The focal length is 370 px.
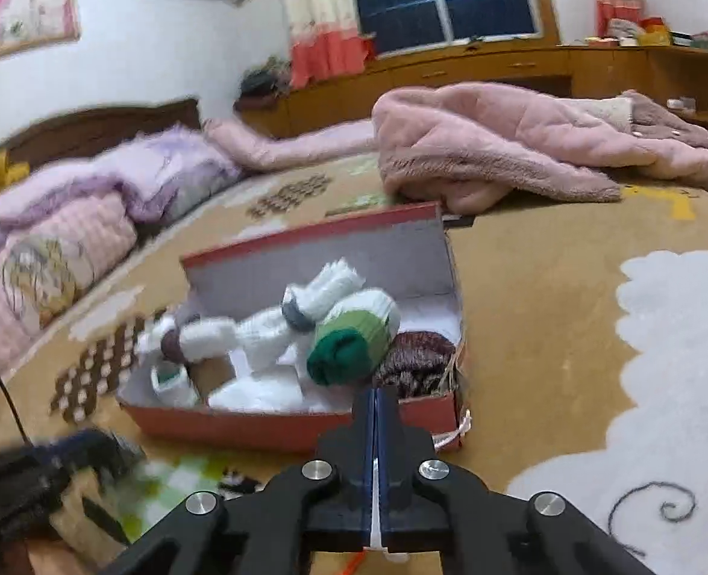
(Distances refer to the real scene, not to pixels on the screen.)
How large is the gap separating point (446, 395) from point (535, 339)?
116 millimetres

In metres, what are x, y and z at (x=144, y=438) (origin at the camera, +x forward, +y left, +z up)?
(0.277, 0.192, -0.134)

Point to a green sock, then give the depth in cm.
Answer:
(353, 345), 19.9 cm

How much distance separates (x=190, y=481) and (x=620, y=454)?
282 mm

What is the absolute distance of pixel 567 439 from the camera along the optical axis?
6.78 inches

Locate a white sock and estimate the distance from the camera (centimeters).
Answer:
(266, 337), 25.1 centimeters

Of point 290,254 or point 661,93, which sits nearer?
point 290,254

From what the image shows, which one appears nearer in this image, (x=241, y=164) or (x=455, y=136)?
(x=455, y=136)

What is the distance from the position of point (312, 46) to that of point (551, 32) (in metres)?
1.712

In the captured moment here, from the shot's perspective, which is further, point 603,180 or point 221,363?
point 603,180

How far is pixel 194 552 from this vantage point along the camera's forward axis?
4.9 centimetres

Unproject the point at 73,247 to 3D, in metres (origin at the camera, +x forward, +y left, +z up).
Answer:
(0.724, 0.698, 0.107)

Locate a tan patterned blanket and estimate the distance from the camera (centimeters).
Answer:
(588, 318), 24.7 centimeters

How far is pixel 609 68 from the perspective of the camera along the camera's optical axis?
1.500m

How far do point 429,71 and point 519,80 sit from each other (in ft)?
1.858

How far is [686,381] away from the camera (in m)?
0.163

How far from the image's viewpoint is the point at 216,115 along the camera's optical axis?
7.398 ft

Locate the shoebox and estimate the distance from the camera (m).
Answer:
[281,430], 0.210 m

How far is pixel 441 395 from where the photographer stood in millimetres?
175

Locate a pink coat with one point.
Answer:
(528, 144)

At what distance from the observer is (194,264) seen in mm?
360

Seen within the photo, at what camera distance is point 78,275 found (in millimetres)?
744
